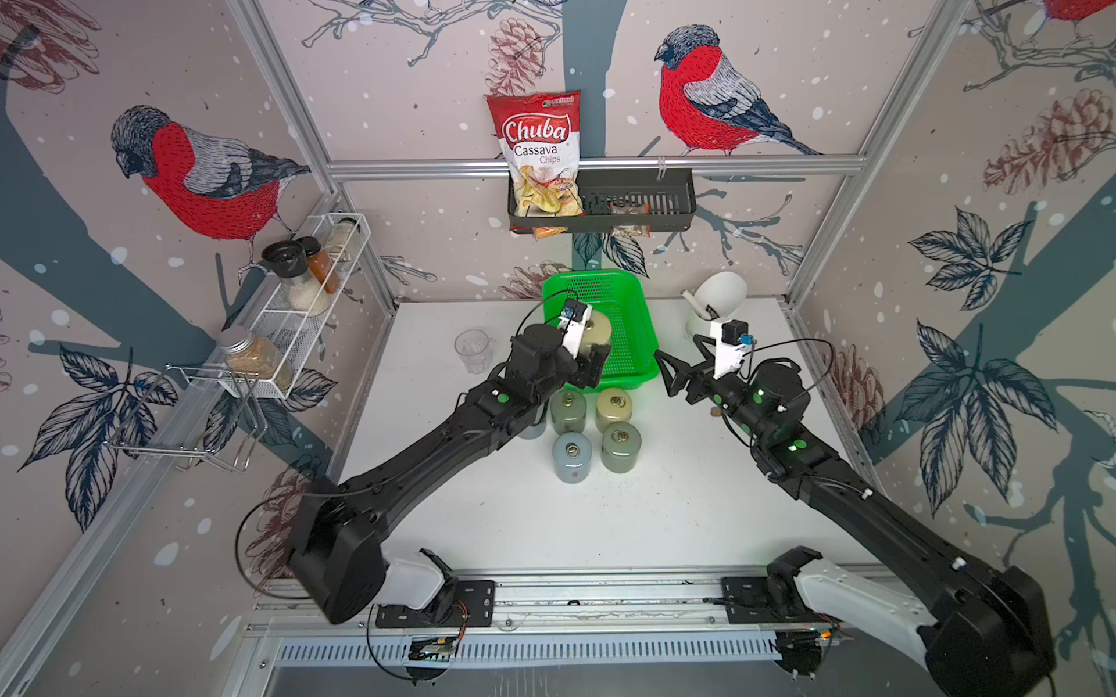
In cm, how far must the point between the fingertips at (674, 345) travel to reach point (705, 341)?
5.6
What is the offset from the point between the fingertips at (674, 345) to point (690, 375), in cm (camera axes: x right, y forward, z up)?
0.3, -8.6, -4.5
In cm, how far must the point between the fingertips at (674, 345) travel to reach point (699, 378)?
10.9
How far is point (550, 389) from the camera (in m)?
0.638
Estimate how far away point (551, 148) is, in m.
0.841
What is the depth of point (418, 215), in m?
1.071
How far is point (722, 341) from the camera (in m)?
0.636
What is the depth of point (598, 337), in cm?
74.6
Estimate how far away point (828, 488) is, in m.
0.522
